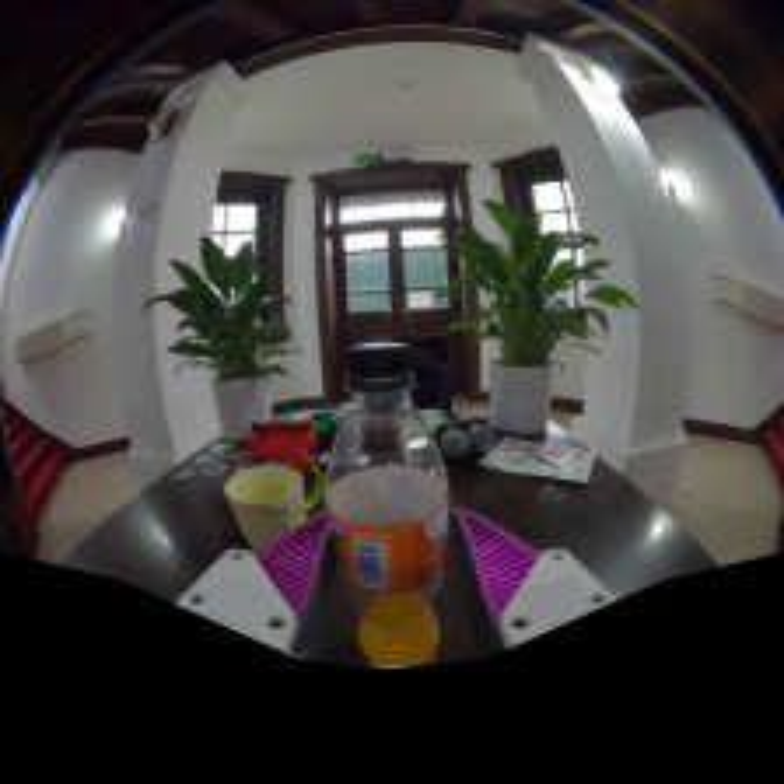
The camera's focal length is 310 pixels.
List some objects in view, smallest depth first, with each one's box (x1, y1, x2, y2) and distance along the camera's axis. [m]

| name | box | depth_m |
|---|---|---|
| yellow mug | [224, 466, 326, 550] | 0.274 |
| gray ball | [441, 430, 469, 458] | 0.545 |
| magazine | [480, 438, 595, 483] | 0.555 |
| gray ball | [469, 424, 494, 452] | 0.562 |
| red box | [248, 420, 318, 458] | 0.577 |
| potted green plant | [144, 234, 290, 441] | 0.628 |
| potted green plant | [452, 200, 637, 434] | 0.655 |
| wooden door | [340, 224, 462, 346] | 3.620 |

